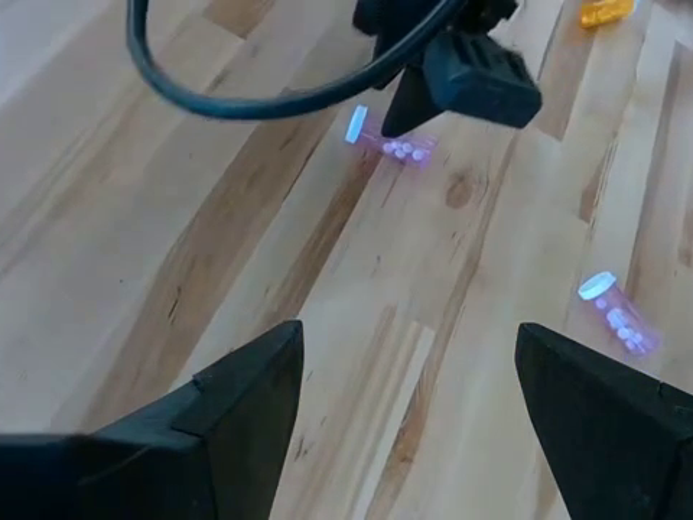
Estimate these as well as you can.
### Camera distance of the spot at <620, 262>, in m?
0.364 meters

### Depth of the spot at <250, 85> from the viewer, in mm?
345 millimeters

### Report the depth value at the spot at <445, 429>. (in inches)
11.4 inches

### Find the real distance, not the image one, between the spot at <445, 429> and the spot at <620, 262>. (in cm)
20.4 centimeters

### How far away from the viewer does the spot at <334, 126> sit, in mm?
348 millimeters

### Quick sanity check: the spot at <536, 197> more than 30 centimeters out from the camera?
yes

